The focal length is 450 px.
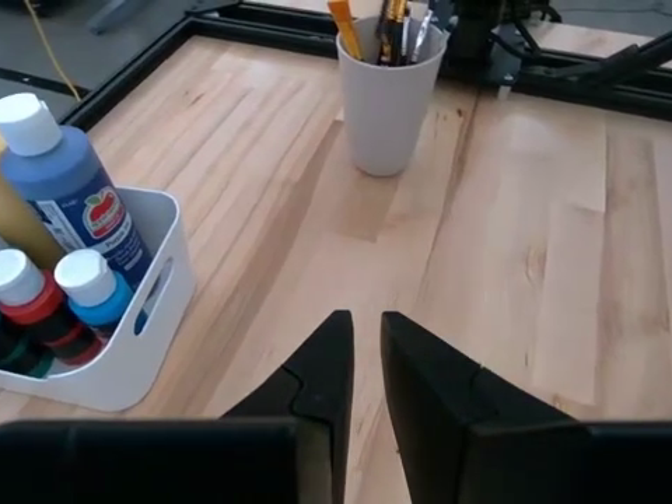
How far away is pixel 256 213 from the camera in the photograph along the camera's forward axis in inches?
16.19

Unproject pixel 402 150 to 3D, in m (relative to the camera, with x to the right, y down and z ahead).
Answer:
(0.060, -0.093, 0.416)

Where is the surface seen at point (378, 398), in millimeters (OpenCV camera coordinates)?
(29, 99, 307)

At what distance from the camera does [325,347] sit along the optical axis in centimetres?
8.4

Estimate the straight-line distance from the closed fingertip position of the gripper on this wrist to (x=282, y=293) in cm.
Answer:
25.5

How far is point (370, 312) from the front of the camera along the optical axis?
0.348 metres

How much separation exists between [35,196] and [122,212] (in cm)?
5.4

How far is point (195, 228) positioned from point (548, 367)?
0.995 feet

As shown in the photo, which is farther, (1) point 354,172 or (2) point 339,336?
(1) point 354,172

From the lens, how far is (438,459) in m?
0.067

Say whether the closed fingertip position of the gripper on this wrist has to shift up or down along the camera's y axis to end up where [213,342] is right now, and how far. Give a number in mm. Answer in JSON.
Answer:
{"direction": "down", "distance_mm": 47}

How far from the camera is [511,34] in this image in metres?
0.539

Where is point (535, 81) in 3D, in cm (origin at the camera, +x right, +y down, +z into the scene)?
(22.2, -19.0, 50.9)

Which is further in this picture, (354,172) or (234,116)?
(234,116)

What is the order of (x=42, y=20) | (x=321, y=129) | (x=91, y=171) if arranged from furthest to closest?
(x=42, y=20), (x=321, y=129), (x=91, y=171)

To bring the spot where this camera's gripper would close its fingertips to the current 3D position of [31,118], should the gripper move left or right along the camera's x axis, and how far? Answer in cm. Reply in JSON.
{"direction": "left", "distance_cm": 16.6}

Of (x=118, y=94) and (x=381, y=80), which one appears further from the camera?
(x=118, y=94)

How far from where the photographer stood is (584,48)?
1.893 feet

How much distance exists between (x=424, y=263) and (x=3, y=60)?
2618 millimetres

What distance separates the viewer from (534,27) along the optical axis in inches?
23.82

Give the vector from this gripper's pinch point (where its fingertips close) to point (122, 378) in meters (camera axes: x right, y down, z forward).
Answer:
(-0.138, 0.057, 0.161)

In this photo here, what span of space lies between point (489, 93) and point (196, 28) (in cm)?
39.0

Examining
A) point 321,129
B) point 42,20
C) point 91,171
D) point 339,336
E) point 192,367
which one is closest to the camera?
point 339,336

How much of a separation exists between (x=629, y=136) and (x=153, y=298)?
0.489 m

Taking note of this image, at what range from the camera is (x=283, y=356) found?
326 millimetres

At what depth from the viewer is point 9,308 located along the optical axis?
10.17 inches

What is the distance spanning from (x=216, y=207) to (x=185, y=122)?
14.0 centimetres
